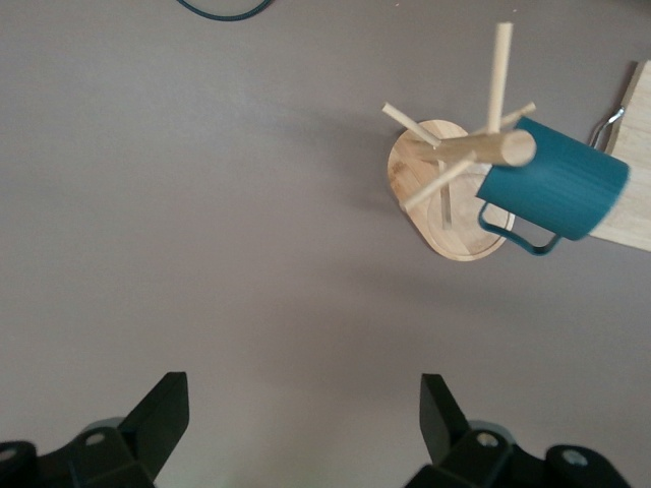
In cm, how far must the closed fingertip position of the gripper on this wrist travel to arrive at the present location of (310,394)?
50.5

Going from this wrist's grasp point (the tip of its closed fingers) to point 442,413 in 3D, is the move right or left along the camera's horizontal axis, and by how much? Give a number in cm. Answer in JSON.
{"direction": "right", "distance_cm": 4.5}

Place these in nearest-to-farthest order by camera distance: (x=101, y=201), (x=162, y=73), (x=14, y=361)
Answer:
1. (x=162, y=73)
2. (x=101, y=201)
3. (x=14, y=361)

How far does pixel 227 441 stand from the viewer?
2.148 ft

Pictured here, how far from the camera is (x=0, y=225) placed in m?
0.564

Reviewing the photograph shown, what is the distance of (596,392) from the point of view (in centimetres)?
64.7

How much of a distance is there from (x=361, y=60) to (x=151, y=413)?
0.515 metres

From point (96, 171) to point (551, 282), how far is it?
2.266 feet

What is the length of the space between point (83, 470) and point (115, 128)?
549 millimetres

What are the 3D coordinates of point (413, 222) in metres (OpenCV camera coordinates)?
(0.122, -0.038, 0.567)

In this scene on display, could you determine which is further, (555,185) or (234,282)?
(234,282)

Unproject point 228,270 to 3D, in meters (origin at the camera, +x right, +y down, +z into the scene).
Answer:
(-0.149, 0.034, 0.587)

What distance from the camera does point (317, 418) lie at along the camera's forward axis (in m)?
0.648

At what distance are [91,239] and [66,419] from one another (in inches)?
12.27

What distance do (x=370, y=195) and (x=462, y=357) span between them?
29.9 cm

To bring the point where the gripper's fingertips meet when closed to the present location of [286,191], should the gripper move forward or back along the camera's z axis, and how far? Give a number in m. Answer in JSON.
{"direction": "forward", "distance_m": 0.399}

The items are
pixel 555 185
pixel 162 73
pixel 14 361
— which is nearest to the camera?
pixel 555 185

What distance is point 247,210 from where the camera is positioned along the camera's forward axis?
56.8 centimetres

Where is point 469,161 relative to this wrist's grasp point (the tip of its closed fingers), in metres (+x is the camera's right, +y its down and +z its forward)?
(0.124, -0.133, 0.154)

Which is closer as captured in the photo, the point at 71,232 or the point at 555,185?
the point at 555,185

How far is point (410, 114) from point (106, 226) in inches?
18.20

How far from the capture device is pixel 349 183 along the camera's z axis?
1.845 ft

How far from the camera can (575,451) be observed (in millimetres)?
97

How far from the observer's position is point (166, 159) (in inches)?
21.61

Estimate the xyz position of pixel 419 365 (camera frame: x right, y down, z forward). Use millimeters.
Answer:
(145, 187, 629)

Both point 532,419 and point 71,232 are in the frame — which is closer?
point 71,232

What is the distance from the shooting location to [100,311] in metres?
0.598
